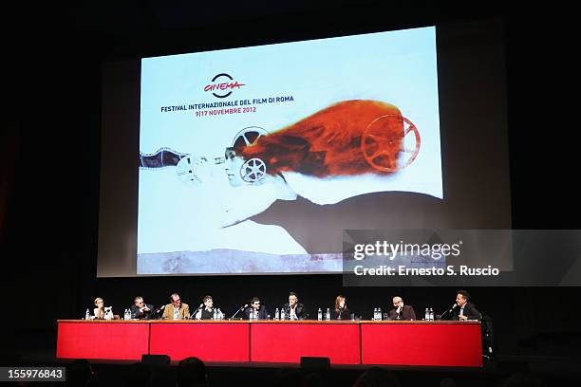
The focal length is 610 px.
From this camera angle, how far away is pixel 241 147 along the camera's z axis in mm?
7953

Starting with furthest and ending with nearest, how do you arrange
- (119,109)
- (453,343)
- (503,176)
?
(119,109) → (503,176) → (453,343)

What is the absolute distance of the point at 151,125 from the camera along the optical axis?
8.34 metres

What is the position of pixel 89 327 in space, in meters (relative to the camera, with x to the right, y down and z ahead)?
(-2.34, 1.56, 7.06)

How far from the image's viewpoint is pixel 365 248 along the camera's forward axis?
24.4 ft

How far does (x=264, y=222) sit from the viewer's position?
25.6ft

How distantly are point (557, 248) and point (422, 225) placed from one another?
1670mm

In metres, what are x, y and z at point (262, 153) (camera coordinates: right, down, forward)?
(-0.36, -0.53, 7.89)

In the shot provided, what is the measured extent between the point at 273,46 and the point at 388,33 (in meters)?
1.51

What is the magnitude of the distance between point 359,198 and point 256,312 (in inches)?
74.0

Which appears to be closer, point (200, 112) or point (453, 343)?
point (453, 343)

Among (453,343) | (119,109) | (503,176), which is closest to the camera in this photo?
(453,343)

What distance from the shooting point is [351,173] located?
24.8 ft

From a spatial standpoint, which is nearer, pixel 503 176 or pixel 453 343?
pixel 453 343

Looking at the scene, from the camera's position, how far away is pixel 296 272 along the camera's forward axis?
300 inches

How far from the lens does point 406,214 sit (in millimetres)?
7379

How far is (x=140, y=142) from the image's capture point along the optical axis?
8375mm

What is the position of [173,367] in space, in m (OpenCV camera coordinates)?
(-0.97, 1.44, 5.01)

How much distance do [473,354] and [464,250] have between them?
5.08 ft

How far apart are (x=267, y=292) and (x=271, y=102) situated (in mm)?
2555

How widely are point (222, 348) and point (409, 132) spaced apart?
3.38 m

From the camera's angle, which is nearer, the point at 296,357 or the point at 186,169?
the point at 296,357

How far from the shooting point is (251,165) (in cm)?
791
